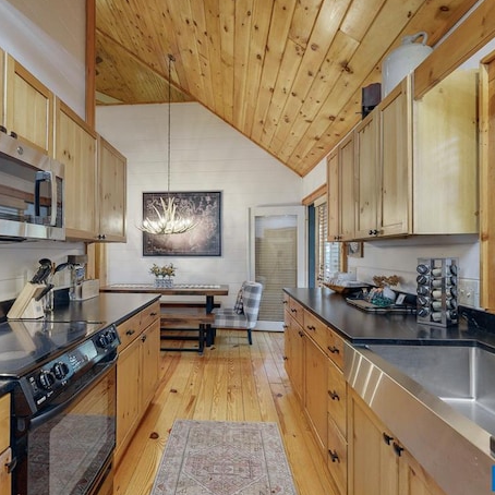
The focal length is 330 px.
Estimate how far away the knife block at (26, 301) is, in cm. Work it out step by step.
Opposite edges: (6, 315), (44, 314)
Physical size ≈ 21.8 cm
Apparent size = √((44 − 6)² + (315 − 314)²) = 38 px
Depth = focal length × physical size ÷ apparent size = 330 × 21.8 ÷ 38 = 189.3 cm
